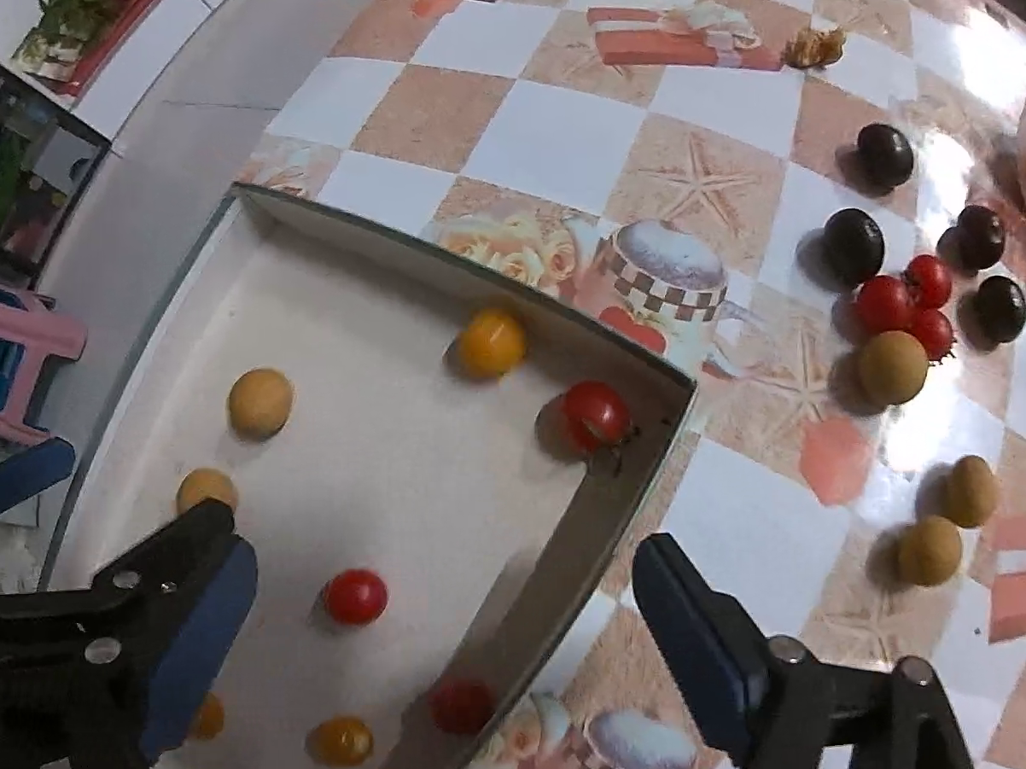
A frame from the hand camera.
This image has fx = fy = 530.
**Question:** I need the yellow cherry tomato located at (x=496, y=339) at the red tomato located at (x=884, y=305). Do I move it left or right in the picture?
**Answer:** right

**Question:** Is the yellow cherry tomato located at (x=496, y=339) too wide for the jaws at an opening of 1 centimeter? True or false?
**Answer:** true

